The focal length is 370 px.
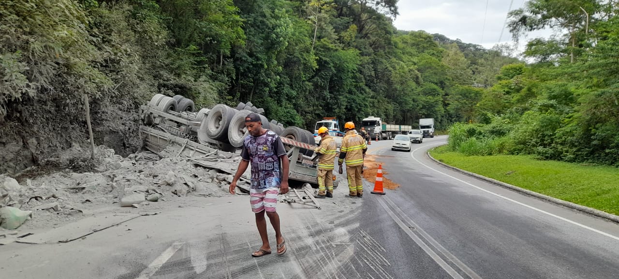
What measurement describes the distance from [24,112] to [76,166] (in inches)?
68.9

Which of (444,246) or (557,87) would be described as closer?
(444,246)

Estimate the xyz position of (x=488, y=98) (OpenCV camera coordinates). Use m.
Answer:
(18.42, -4.26, 37.66)

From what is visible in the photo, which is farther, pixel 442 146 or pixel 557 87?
pixel 442 146

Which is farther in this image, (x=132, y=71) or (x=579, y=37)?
(x=579, y=37)

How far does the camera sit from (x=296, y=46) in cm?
3550

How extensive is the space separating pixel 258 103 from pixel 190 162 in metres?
22.5

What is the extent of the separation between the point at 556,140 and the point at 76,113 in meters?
19.6

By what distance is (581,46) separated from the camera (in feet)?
80.9

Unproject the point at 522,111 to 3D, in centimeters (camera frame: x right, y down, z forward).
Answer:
(1711, -227, 2934)

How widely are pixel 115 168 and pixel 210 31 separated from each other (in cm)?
1364

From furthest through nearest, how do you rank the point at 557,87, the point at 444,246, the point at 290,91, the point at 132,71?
the point at 290,91 > the point at 557,87 > the point at 132,71 > the point at 444,246

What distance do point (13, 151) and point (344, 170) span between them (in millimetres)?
10449

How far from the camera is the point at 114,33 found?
44.6 feet

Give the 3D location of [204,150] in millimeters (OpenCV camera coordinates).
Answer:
(-2947, 305, 10234)

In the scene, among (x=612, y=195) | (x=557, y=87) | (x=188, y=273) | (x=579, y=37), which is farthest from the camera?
(x=579, y=37)

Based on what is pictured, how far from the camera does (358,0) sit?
59625mm

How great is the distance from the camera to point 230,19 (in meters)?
22.3

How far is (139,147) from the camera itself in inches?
493

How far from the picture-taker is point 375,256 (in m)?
4.48

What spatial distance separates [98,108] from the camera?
1186 cm

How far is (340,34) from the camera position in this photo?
53188mm

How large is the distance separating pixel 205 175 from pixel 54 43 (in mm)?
3909
